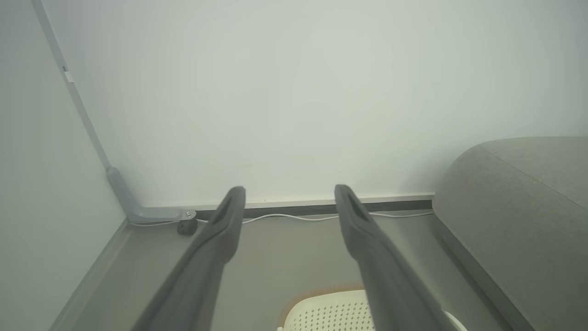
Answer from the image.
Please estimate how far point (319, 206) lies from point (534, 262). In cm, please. about 54.5 cm
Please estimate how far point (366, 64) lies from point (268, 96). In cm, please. about 25.8 cm
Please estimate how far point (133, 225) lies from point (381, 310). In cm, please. about 89.1 cm
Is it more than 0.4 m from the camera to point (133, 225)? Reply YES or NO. YES
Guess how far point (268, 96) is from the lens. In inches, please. about 22.8 in
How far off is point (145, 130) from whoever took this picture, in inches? about 23.7 in
